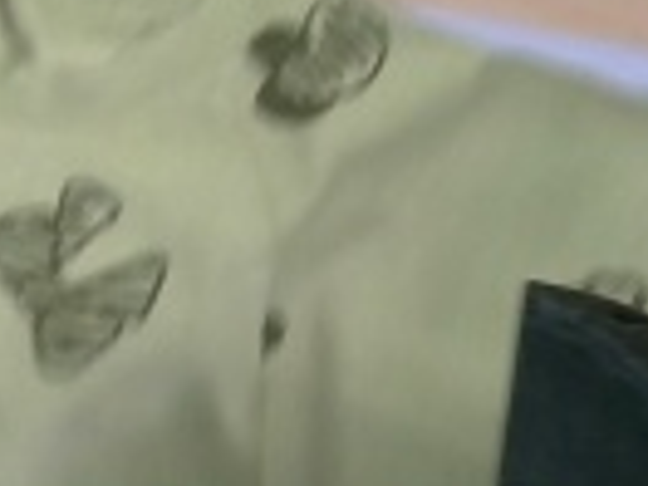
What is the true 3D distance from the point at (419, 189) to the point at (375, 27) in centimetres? 4.5
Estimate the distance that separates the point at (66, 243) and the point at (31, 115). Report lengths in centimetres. 3.5
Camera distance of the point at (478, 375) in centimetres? 17.1
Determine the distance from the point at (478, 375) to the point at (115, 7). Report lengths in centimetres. 12.1
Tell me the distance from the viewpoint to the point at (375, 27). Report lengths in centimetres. 21.6
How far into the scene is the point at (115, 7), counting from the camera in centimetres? 23.7
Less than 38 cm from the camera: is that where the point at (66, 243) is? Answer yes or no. Yes
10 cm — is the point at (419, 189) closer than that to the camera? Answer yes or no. No
